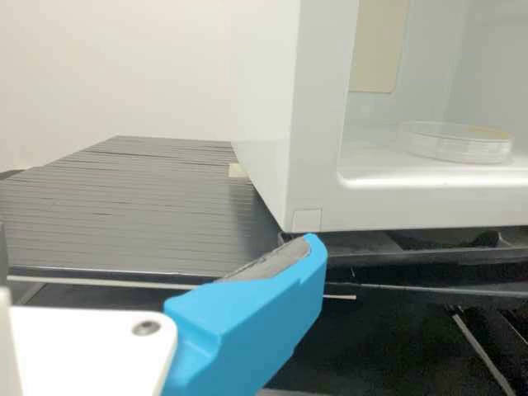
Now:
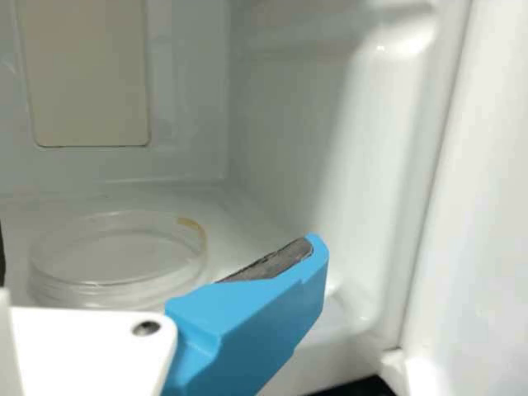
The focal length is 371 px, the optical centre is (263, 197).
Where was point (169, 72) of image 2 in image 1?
[423, 34]
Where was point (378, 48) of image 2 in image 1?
out of view
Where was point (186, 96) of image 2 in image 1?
[431, 53]
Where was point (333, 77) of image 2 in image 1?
out of view
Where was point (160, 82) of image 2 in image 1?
[415, 42]
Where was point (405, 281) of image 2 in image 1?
out of view
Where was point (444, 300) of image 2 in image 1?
out of view
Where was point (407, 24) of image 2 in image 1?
out of view
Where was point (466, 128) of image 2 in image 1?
out of view
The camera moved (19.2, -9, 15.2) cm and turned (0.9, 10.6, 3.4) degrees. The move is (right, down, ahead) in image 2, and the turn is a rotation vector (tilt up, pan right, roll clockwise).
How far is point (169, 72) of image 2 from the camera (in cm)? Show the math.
Same point in image 1: (423, 34)
Lens distortion: small
With the camera's turn undone = (423, 34) rotated by (-0.9, -10.6, -3.4) degrees = (337, 43)
Shift in x = 337 - 169 = 168 px
Pixels from centre = 337 - 263 = 74 px
Depth = (focal length · move right - pixels from centre · move ahead) / shift = (371 · 19.2 - 74 · 15.2) / 168 = (7123.2 - 1124.8) / 168 = 5998.4 / 168 = 35.7 cm
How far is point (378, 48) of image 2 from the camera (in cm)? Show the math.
Same point in image 1: out of view, so can't triangulate
Estimated depth ≈ 17.6 cm
